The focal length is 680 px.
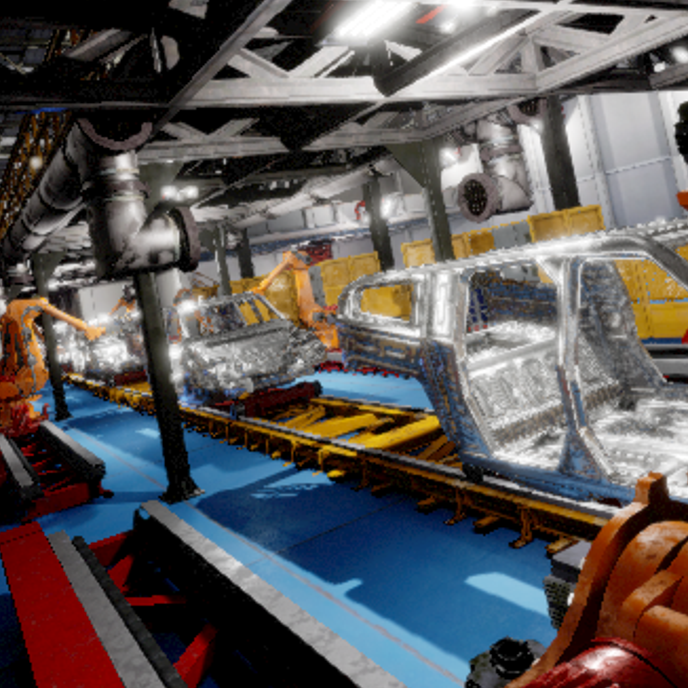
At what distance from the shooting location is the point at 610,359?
18.5 feet

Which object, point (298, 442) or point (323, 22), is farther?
point (298, 442)

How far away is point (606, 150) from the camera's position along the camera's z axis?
30.7 metres

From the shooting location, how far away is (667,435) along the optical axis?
504 centimetres

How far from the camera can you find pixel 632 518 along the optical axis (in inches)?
56.9

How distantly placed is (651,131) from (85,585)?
30.5m

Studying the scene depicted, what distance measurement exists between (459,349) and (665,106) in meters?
28.2

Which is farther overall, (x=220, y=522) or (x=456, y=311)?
(x=220, y=522)

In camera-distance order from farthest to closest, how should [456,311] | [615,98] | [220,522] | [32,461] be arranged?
[615,98] → [32,461] → [220,522] → [456,311]

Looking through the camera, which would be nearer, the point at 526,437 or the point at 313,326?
the point at 526,437

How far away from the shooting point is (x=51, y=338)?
45.1 ft

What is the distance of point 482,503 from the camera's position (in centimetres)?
515

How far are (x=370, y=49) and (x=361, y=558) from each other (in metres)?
4.27

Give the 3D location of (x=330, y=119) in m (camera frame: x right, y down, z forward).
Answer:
(-0.14, -2.38, 6.81)

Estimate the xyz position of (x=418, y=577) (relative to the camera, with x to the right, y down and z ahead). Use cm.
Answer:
(46, 138, 442)

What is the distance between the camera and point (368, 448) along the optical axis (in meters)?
6.49

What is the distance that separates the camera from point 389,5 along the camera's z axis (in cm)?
483

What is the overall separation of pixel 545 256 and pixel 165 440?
443cm

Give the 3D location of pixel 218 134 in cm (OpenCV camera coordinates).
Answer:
(-139, -235, 718)

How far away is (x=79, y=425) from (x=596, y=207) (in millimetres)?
10666

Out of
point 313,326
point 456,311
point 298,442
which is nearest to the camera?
point 456,311

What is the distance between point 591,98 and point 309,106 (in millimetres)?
27901

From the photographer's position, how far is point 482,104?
7620 mm
